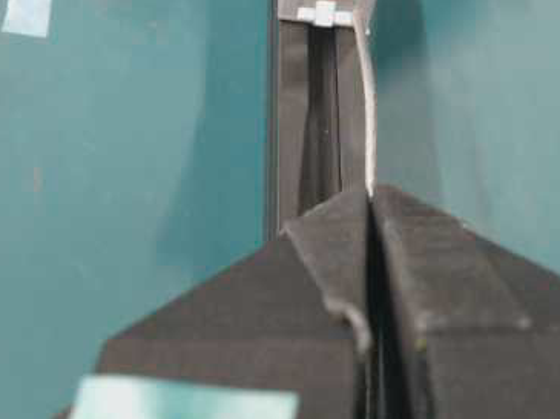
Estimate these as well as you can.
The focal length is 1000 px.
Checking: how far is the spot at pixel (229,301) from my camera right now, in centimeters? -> 10.3 centimeters, roughly.
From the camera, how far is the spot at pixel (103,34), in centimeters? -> Its depth is about 25.8 centimeters.
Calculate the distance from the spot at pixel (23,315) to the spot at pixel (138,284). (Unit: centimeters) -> Straight line: 2.4 centimeters.
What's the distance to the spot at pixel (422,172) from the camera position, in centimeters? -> Approximately 24.9 centimeters.
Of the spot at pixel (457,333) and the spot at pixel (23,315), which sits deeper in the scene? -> It would be the spot at pixel (23,315).
